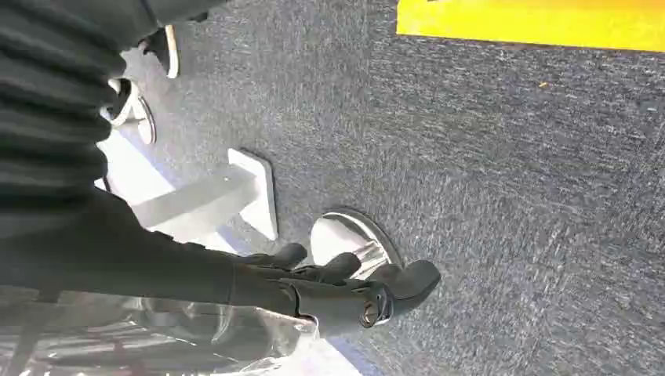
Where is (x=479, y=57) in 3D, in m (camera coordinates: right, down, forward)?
(0.219, -0.199, 0.505)

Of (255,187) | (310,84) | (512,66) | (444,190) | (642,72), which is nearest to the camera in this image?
(642,72)

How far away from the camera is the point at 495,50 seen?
0.486 meters

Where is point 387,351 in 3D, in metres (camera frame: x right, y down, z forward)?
(0.139, 0.411, 0.861)

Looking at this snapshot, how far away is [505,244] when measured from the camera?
0.559 m

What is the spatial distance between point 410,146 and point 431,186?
0.276 feet

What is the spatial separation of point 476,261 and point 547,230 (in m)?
0.137

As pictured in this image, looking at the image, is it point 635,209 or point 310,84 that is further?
point 310,84

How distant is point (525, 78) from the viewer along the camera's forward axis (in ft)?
1.544

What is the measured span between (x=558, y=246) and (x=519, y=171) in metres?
0.126

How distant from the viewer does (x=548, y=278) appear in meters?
0.526

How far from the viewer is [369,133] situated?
697mm

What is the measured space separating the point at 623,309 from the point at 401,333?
450 millimetres

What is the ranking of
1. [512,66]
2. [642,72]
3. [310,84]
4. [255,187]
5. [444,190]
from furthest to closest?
[255,187] > [310,84] > [444,190] > [512,66] > [642,72]

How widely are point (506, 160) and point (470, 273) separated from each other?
225 mm

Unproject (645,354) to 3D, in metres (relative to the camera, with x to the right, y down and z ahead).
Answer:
(0.431, 0.228, 0.467)

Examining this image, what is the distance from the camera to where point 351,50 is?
66.6 centimetres

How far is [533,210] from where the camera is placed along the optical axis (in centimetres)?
51.2

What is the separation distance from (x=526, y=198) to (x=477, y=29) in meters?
0.264

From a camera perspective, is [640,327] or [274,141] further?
[274,141]

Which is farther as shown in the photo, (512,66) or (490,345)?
(490,345)

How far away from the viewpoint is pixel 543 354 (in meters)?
0.568

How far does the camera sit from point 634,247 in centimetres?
43.7
